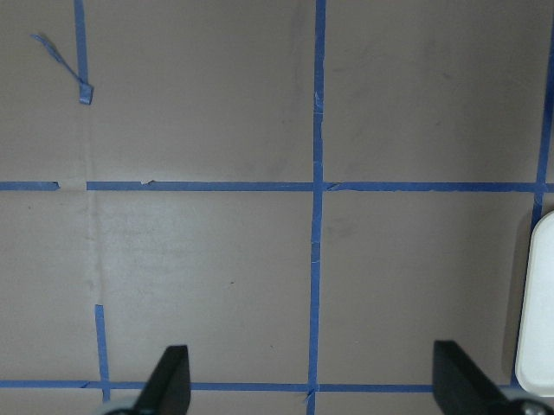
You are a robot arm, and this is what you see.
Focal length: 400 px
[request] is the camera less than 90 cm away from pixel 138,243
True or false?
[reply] true
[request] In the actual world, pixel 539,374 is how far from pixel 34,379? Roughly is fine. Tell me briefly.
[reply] About 60 cm, straight-line.
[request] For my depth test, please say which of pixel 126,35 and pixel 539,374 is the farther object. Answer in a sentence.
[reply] Pixel 539,374 is the more distant one.
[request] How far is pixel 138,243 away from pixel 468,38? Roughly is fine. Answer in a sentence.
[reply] My estimate is 41 cm.
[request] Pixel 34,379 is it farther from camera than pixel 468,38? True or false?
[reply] true
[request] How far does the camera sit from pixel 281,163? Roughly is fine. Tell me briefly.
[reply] About 43 cm from the camera.
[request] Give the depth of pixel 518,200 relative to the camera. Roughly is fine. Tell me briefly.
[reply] 43 cm or so.
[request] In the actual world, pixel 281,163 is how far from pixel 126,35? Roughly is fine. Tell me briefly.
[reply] Around 20 cm, point to point.
